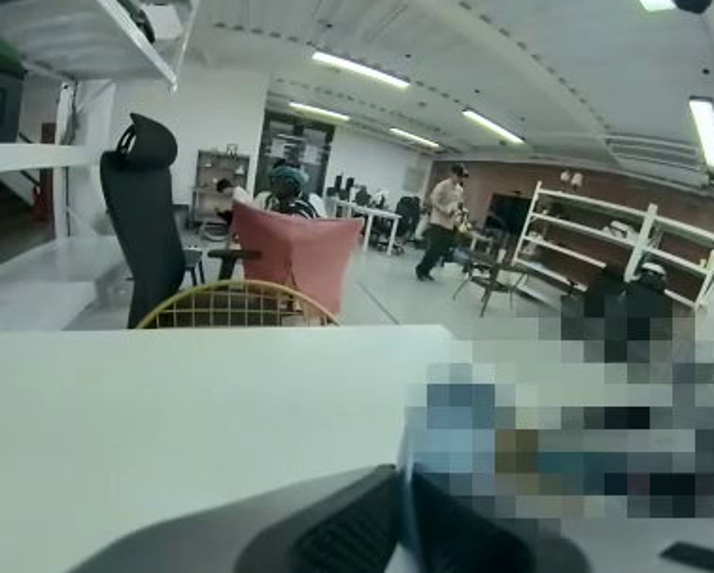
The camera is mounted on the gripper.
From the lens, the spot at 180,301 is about 0.62 m away.
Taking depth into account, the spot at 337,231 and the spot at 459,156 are 5.46 m apart.
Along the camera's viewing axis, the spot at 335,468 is 0.22 m out.
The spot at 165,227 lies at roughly 1.02 m from the camera.
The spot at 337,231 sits 1.36 m from the camera.
